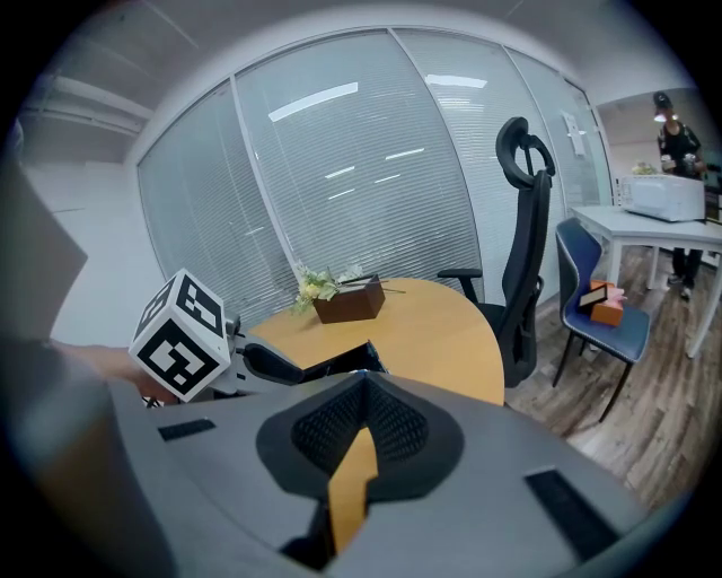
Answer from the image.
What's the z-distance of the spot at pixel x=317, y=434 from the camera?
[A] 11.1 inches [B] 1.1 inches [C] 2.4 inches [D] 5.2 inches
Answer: C
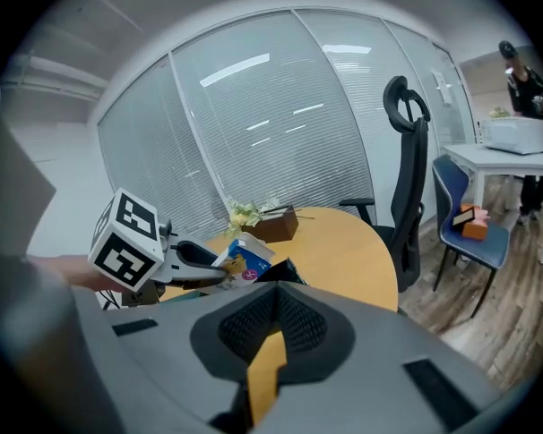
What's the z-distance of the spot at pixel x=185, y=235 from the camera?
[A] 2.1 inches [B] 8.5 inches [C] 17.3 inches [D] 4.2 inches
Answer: B
